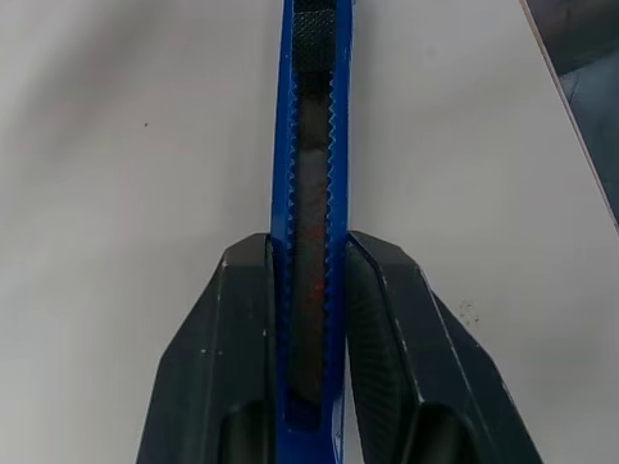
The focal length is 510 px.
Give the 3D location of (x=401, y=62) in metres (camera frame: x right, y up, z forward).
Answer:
(0.020, 0.038, 0.113)

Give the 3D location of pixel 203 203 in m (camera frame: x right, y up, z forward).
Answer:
(-0.025, 0.007, 0.115)

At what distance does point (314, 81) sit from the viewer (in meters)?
0.108

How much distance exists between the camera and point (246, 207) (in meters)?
0.112

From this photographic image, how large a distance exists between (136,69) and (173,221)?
47 millimetres

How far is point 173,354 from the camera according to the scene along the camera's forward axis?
65 mm

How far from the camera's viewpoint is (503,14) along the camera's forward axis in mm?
112

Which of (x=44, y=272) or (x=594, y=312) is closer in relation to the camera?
(x=594, y=312)

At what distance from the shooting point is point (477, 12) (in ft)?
0.370

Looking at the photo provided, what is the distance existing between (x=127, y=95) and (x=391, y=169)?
0.075 metres

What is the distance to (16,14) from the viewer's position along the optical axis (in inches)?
6.11

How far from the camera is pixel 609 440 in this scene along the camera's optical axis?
0.287 ft

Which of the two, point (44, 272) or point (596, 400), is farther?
point (44, 272)

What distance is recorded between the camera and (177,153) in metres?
0.122

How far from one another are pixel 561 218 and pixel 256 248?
0.190 feet

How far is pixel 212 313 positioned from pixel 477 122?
0.069 meters

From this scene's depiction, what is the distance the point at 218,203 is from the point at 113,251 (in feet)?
0.097

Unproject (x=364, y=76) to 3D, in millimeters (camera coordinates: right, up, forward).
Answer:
(12, 35, 115)

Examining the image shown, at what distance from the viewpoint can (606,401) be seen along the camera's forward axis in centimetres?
8.9

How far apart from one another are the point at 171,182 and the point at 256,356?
0.069 meters
